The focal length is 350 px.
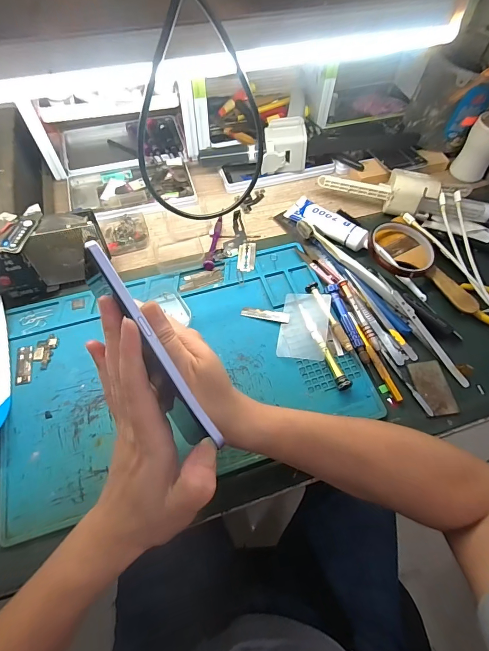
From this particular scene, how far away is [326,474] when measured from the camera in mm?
297

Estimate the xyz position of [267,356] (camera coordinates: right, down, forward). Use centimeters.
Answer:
(2.6, 3.5, 39.5)

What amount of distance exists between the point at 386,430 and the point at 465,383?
0.506 feet

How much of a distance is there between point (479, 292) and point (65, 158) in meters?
0.60

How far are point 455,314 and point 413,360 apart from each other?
8.6cm

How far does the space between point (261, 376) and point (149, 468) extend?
178 mm

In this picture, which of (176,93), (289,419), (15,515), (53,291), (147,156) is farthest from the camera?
(147,156)

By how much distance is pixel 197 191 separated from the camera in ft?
1.73

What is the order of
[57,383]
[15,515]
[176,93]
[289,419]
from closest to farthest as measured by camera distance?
[289,419], [15,515], [57,383], [176,93]

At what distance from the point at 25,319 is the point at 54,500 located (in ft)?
0.67

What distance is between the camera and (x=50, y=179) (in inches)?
20.55

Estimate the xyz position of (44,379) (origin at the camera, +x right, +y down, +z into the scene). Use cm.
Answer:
(-21.5, 5.8, 37.6)

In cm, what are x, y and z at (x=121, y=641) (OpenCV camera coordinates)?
(-17.1, 44.1, 48.7)

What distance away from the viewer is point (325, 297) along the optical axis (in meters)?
0.42

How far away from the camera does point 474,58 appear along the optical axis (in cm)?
51.1

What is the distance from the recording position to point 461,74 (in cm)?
46.1

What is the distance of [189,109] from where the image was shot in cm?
49.3

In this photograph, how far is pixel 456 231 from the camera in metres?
0.46

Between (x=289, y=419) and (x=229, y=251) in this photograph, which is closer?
(x=289, y=419)

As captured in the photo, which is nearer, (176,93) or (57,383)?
(57,383)

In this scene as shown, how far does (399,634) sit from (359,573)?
9.0cm

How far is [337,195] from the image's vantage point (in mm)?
528

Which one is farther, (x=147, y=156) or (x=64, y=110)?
(x=147, y=156)
